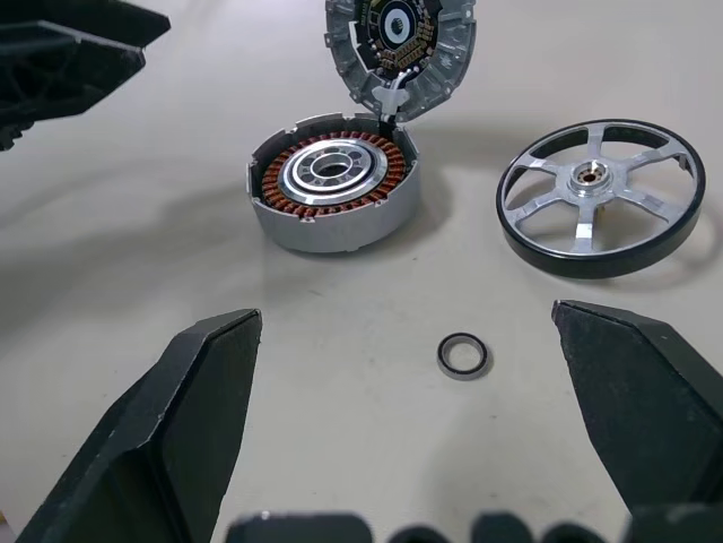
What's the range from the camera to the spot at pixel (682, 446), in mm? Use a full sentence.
Relative to the camera, the spot at pixel (682, 446) sits at a depth of 64 mm.
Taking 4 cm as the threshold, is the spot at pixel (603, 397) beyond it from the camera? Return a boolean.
True
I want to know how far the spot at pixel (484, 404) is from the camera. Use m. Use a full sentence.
The distance from the camera to the spot at pixel (484, 404) is 0.16 m.
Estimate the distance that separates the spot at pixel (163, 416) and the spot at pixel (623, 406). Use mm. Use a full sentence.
Between the spot at pixel (163, 416) and the spot at pixel (623, 406), the distance is 75 mm.
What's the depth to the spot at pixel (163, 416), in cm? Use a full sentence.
Along the camera's viewing axis, the spot at pixel (163, 416) is 6 cm out.
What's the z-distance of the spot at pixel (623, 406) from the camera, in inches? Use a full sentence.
The estimated depth of the spot at pixel (623, 406) from the camera is 3 in.
